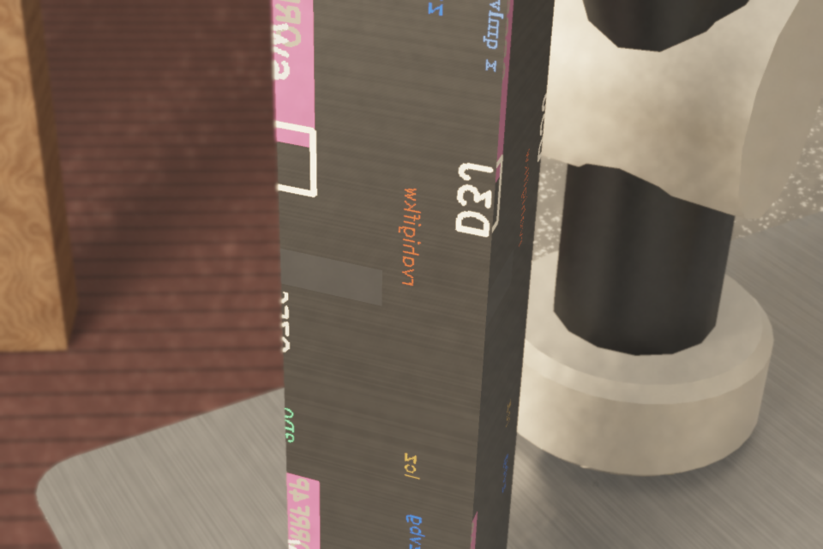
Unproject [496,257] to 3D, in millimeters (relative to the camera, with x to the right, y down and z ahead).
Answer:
(17, -3, 271)

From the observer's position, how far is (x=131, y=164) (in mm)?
2452

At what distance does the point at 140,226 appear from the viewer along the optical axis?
2266 mm

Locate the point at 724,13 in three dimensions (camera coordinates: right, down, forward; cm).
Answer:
(8.1, -6.7, 34.7)

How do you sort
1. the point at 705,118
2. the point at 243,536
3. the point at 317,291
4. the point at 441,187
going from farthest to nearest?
the point at 243,536, the point at 705,118, the point at 317,291, the point at 441,187

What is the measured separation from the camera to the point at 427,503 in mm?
304

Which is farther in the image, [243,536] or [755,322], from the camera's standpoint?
[755,322]

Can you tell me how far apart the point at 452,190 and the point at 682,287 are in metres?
0.155

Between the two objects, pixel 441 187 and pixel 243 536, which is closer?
pixel 441 187

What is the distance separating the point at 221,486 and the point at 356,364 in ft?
0.429

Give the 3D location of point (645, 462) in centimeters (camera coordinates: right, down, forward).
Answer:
(7.0, 5.7, 40.7)

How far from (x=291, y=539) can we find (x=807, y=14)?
19.0 centimetres

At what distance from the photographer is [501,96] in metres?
0.247

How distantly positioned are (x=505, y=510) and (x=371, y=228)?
10.2 centimetres

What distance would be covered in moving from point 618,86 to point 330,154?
120 millimetres

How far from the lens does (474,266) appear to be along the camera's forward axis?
0.267 metres

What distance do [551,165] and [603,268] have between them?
195mm

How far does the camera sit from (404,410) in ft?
0.960

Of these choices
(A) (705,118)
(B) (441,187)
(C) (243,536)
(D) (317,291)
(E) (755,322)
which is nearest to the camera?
(B) (441,187)

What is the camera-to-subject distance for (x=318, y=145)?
0.266 m

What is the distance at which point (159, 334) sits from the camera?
2.003 metres

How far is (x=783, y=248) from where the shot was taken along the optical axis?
532mm

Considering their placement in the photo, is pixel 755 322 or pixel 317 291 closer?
pixel 317 291
